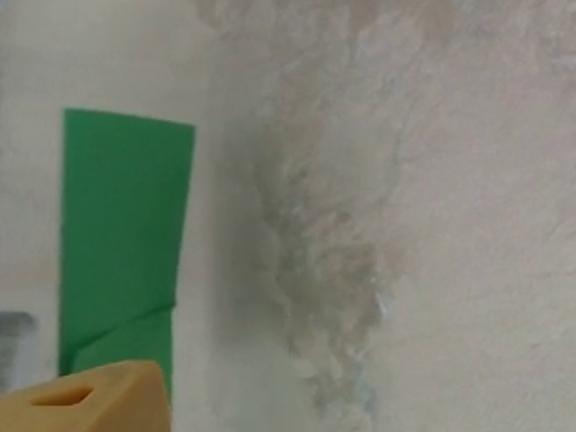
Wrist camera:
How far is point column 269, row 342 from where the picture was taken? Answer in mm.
Somewhere near 404 mm.
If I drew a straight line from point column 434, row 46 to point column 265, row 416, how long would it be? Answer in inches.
~8.6 in
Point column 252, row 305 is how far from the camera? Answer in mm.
Around 414 mm.
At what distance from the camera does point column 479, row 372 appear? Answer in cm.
Roughly 29.1 cm.
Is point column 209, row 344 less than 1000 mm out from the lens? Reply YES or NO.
YES
